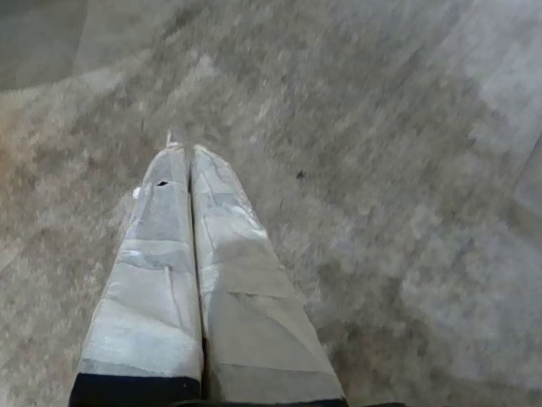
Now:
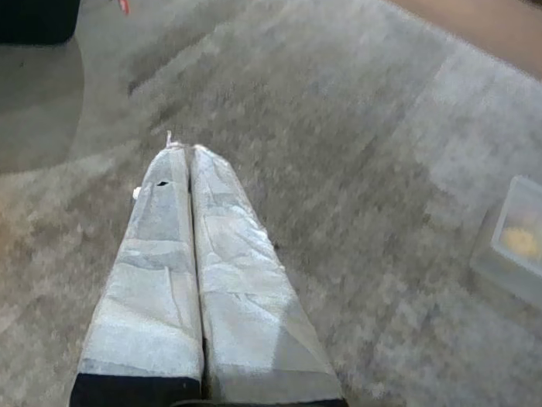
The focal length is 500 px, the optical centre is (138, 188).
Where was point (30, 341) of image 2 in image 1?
[35, 276]
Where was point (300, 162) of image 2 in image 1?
[333, 76]
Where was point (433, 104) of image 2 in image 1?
[495, 4]
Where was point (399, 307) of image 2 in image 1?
[430, 242]
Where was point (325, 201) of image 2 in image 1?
[359, 123]
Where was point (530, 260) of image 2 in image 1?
out of view
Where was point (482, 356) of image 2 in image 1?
[515, 295]
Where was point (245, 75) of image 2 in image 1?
out of view
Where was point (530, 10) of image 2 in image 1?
out of view
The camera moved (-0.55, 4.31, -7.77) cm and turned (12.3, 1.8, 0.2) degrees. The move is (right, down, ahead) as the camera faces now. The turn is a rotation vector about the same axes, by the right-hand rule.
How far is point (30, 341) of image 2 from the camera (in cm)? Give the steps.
Same point in image 1: (35, 276)
Lens distortion: small
With the camera's turn undone = (35, 276) rotated by (-12.3, -1.8, -0.2) degrees = (12, 394)
Parallax in y = 394 - 341 = 53 px
Pixels from centre = 394 - 188 = 206 px
Depth = (focal length * move down - pixels from centre * move ahead) / parallax = (500 * 4.31 - 206 * (-7.77)) / 53 = (2155 - (-1600.62)) / 53 = 3755.62 / 53 = 70.9 cm
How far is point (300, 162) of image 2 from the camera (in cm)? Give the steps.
Same point in image 1: (333, 76)
Lens distortion: small
With the camera's turn undone = (333, 76) rotated by (-12.3, -1.8, -0.2) degrees = (310, 185)
Parallax in y = 185 - 162 = 23 px
Pixels from centre = 185 - 188 = -3 px
Depth = (focal length * move down - pixels from centre * move ahead) / parallax = (500 * 4.31 - (-3) * (-7.77)) / 23 = (2155 - 23.31) / 23 = 2131.69 / 23 = 92.7 cm
